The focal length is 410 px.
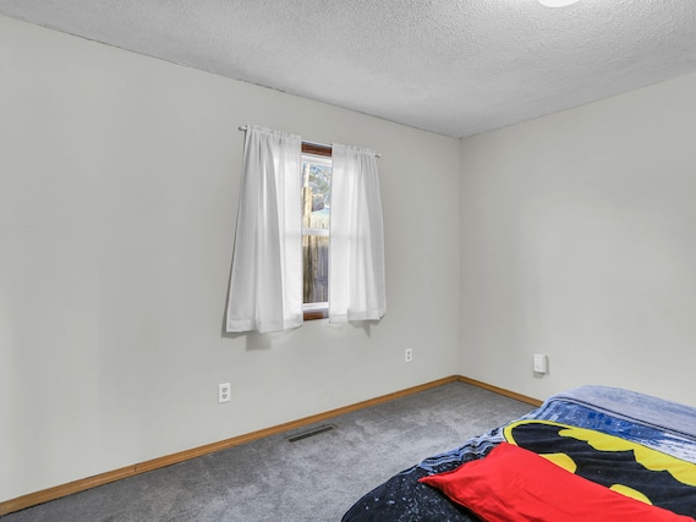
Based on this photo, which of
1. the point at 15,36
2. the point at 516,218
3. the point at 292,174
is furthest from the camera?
the point at 516,218

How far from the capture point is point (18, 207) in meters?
2.14

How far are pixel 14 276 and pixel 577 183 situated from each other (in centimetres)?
367

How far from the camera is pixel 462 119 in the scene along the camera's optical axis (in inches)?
137

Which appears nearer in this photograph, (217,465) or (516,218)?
(217,465)

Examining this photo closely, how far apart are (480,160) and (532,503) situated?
3.34m

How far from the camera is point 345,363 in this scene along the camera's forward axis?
3290mm

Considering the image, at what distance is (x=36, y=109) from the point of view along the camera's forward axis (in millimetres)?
2175

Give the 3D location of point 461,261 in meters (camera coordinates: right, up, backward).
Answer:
(1.14, 0.00, -4.03)

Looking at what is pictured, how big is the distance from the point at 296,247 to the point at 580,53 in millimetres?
2142

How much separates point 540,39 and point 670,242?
62.6 inches

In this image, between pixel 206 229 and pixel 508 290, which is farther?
pixel 508 290

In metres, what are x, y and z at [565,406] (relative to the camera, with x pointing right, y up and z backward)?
(1.01, -0.68, -1.85)

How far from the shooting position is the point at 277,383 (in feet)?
9.64

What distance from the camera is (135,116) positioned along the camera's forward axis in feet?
7.99

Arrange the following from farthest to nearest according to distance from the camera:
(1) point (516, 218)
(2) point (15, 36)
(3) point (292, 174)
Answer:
1. (1) point (516, 218)
2. (3) point (292, 174)
3. (2) point (15, 36)

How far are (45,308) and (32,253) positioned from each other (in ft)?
0.96

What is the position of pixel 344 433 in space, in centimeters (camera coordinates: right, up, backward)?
(-2, -122, -289)

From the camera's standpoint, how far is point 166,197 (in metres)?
2.54

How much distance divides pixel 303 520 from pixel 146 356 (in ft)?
4.23

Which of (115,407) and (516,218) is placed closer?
(115,407)

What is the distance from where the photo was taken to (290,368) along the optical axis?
9.83 feet

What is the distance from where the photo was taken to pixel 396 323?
3.61 m
